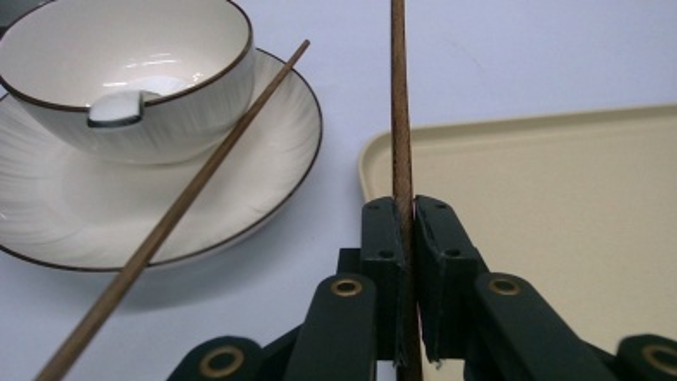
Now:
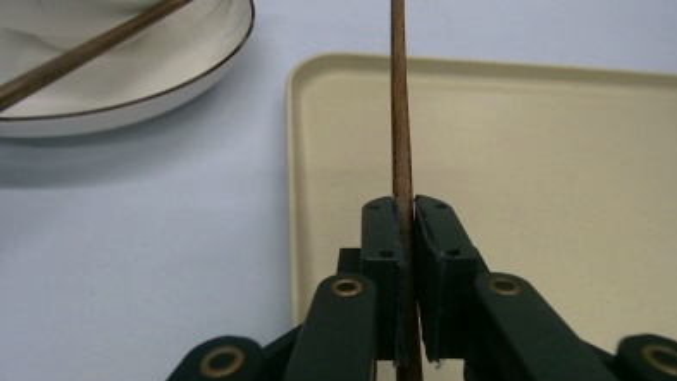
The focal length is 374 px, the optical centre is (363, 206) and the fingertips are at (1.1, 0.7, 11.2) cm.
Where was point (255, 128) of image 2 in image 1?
[337, 214]
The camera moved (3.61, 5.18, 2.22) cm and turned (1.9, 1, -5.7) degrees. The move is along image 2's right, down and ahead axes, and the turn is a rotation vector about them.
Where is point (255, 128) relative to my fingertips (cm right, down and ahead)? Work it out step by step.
In image 1: (337, 214)
Lens distortion: small
Without the rotation = (337, 214) rotated by (-1.9, -1, 5.7) degrees = (329, 223)
Disparity in y = 223 - 128 = 95 px
Pixels from centre = 223 - 206 = 17 px
Depth = (focal length * move down - pixels from centre * move ahead) / disparity = (374 * 5.18 - 17 * 2.22) / 95 = (1937.32 - 37.74) / 95 = 1899.58 / 95 = 20.0 cm
Right of the camera = (x - centre x) * depth / focal length = (255 - 363) * 20.0 / 374 = -5.8 cm
Down from the camera = (y - centre y) * depth / focal length = (128 - 206) * 20.0 / 374 = -4.2 cm
Offset = (right, down, depth) - fingertips = (-5.8, -4.2, 20.0) - (1.1, 0.7, 11.2) = (-6.9, -4.9, 8.8) cm
Between the fingers? no
